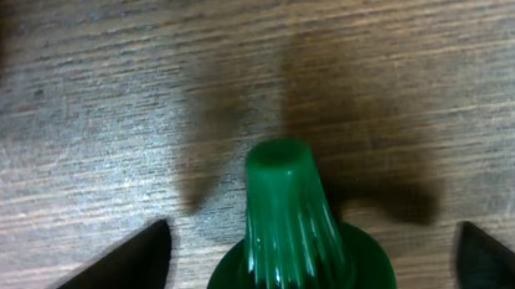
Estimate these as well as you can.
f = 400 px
What is the current distance between the fingertips and the green container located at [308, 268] in inches? Leave out the unit. 0.6
